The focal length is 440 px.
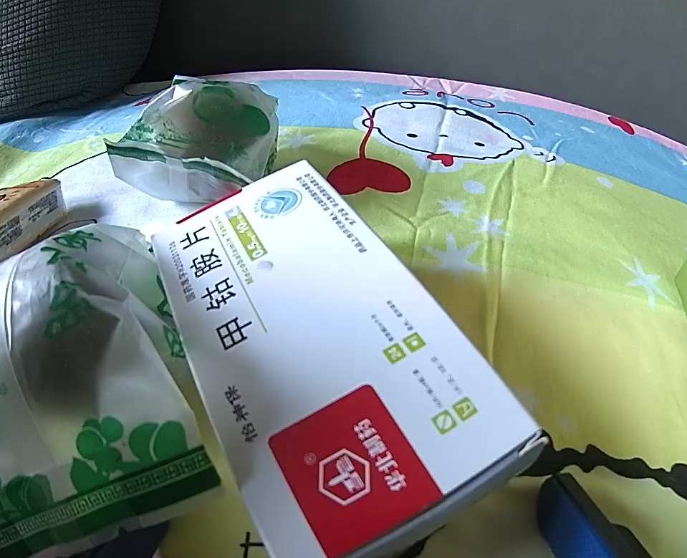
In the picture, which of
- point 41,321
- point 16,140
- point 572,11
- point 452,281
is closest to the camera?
point 41,321

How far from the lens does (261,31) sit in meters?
0.440

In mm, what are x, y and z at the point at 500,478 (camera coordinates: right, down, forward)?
(29, 36, 71)

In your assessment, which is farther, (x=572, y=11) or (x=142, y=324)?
(x=572, y=11)

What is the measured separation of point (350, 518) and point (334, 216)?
75 millimetres

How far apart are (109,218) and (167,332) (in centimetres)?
12.6

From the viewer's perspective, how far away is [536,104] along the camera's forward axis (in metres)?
0.336

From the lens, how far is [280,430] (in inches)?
3.14

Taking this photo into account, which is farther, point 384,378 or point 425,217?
point 425,217

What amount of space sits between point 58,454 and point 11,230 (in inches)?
5.72

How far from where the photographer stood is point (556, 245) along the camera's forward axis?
17.8 centimetres

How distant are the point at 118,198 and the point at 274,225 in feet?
0.443

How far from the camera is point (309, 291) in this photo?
0.100 metres

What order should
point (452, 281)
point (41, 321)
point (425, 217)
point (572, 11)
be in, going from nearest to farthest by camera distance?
point (41, 321)
point (452, 281)
point (425, 217)
point (572, 11)

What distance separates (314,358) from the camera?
89mm

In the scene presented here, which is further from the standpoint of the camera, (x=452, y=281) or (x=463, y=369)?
(x=452, y=281)

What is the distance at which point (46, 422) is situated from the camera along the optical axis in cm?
6.7

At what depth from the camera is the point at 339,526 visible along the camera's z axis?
6.6 cm

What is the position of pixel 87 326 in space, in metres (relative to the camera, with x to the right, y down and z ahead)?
(-0.052, 0.008, 0.078)

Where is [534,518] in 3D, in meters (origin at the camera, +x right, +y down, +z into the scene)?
(0.049, 0.059, 0.092)

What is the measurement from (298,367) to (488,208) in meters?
0.144

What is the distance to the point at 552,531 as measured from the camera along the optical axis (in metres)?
0.084

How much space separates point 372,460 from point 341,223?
0.062m
